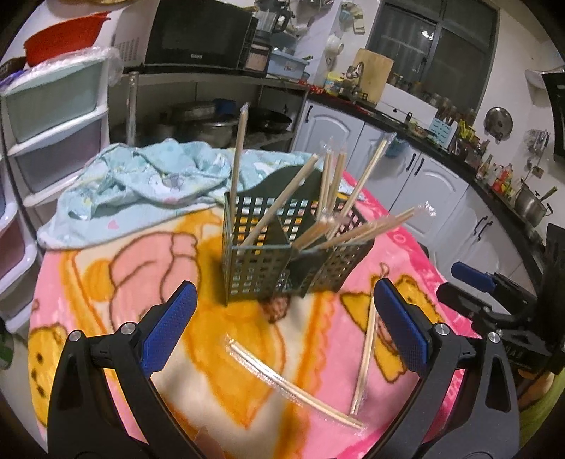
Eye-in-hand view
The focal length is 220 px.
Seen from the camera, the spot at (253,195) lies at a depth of 0.250 m.
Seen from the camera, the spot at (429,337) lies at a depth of 0.063 m.
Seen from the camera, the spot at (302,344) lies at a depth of 0.242 m.
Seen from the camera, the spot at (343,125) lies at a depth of 1.287 m.
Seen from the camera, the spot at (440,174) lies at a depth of 1.102 m.
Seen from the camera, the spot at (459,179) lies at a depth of 1.044 m.
